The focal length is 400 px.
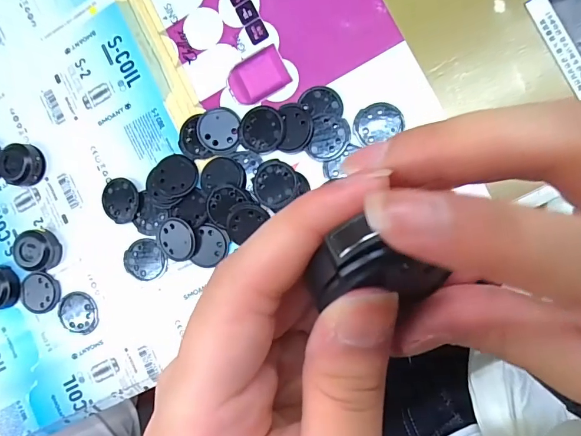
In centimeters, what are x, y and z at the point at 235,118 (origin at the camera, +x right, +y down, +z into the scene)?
(-3.6, -6.5, 26.5)

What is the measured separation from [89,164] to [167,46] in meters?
0.098

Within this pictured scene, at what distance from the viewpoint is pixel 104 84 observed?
0.283m

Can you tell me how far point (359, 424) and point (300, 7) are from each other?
0.251m

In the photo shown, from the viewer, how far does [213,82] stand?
0.269 meters

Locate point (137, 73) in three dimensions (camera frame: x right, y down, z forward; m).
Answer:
(-0.106, -0.100, 0.281)

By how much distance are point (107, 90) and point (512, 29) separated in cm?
26.4

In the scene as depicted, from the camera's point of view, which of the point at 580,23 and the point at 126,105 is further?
the point at 126,105

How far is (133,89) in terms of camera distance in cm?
28.0

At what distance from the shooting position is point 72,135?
0.935ft

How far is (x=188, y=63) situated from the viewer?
27.3cm

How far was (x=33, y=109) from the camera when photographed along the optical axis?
0.956 feet

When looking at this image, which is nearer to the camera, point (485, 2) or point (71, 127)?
point (485, 2)

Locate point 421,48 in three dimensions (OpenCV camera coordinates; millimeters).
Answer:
(80, -104, 248)

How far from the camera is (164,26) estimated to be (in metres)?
0.275

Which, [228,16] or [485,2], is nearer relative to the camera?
[485,2]

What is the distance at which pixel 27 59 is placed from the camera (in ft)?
0.959

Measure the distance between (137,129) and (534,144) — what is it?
0.843 ft

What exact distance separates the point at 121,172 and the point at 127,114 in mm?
41

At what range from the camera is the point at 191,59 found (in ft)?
0.893

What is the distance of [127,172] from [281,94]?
118mm
